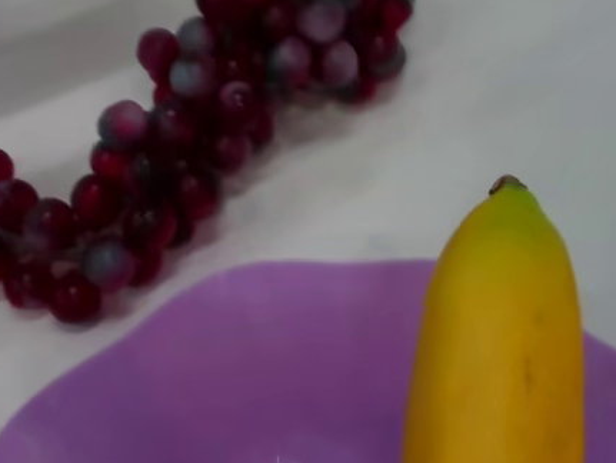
Prompt: What's the distance to point <287, 5> from the camera position?
Response: 372mm

Prompt: Point <356, 202> — depth?
Response: 355mm

Prompt: please estimate depth for point <183, 186>
Response: 341mm

Prompt: Find the distance between point <126, 140> and the camera.
Response: 340mm

